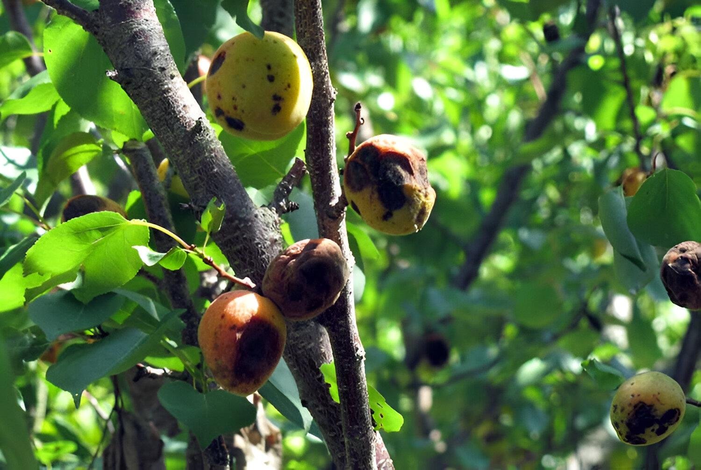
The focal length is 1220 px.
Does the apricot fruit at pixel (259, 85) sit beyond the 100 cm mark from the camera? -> nope
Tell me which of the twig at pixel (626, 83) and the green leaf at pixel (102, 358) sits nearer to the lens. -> the green leaf
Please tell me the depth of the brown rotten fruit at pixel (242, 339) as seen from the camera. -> approximately 48.8 cm
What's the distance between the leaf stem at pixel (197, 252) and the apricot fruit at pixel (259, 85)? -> approximately 7.7 cm
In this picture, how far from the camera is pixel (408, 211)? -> approximately 51.3 cm
